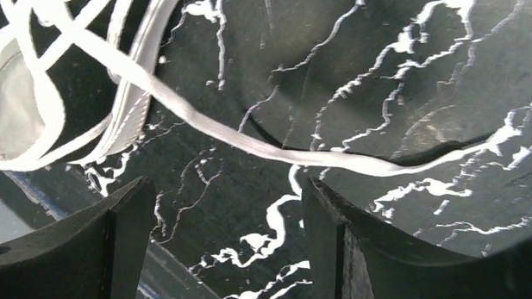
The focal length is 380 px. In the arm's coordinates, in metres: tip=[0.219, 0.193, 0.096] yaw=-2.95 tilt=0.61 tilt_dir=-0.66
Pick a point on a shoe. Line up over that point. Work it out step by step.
Shoe: at (63, 115)
Spot straight below the gripper: (290, 116)
Error right in the picture ≈ -0.095 m
Error up in the picture ≈ 0.012 m
Picture right, in the arm's axes = (cos(yaw), sin(yaw)) = (cos(-2.95), sin(-2.95)) = (-0.982, -0.190)
Picture up, in the arm's axes = (-sin(yaw), cos(yaw)) = (0.190, -0.982)
Move = error right × picture right + error up × picture up = -0.095 × (-0.982, -0.190) + 0.012 × (0.190, -0.982) = (0.096, 0.006) m
Target = tip + move = (0.219, 0.193) + (0.096, 0.006) = (0.315, 0.199) m
Distance to move = √(0.096² + 0.006²) = 0.096 m
Lined up before moving (within 0.02 m)? 0.096 ≥ 0.02, so no
